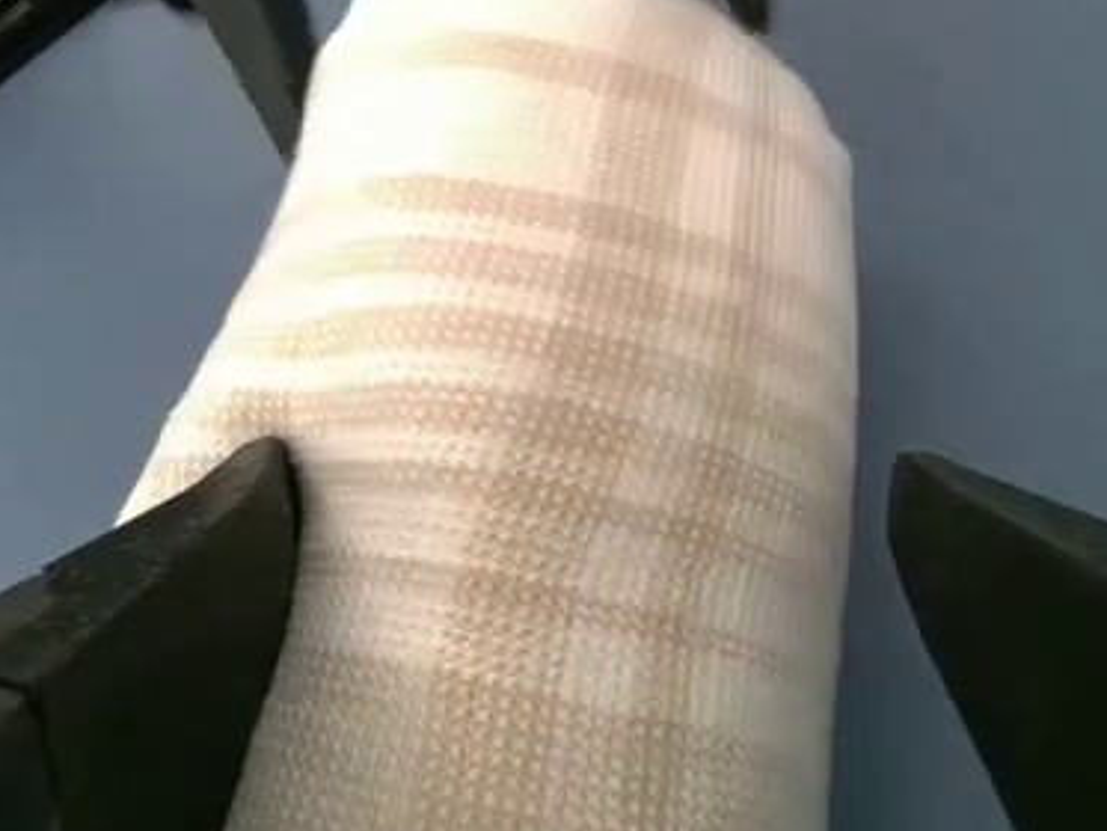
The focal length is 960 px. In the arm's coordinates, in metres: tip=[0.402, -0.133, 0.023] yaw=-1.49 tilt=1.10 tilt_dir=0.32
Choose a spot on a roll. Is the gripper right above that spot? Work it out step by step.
Roll: pixel (547, 363)
Where the gripper would land: (613, 511)
Offset right in the picture ≈ 0.001 m
Offset up in the picture ≈ 0.007 m
Picture right, in the arm's axes = (cos(yaw), sin(yaw)) = (cos(-1.49), sin(-1.49)) = (0.081, -0.997)
Picture up, in the arm's axes = (-sin(yaw), cos(yaw)) = (0.997, 0.081)
Move = offset right × picture right + offset up × picture up = 0.001 × (0.081, -0.997) + 0.007 × (0.997, 0.081) = (0.007, 0.000) m
Target = tip + move = (0.402, -0.133) + (0.007, 0.000) = (0.409, -0.133) m
Length of the move = √(0.007² + 0.000²) = 0.007 m
Lined up (within 0.02 m)? 0.007 < 0.02, so yes
